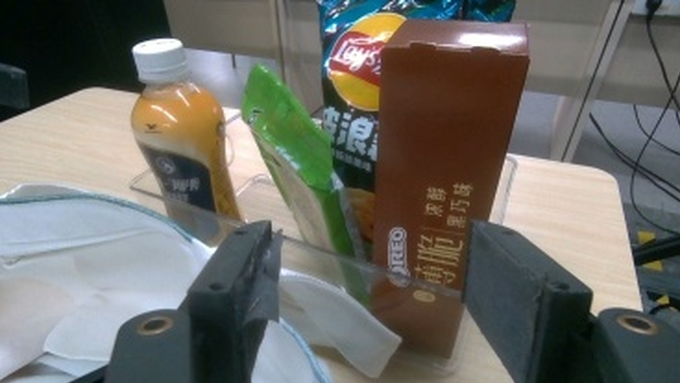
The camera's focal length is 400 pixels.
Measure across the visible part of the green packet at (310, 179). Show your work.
Physical size ≈ 12.8 cm
Endpoints: (255, 65), (348, 257)
Size in the image = √((348 − 255)² + (257 − 65)²) = 213 px
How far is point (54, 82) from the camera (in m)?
1.299
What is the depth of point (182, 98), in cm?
24.8
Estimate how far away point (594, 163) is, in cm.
164.4
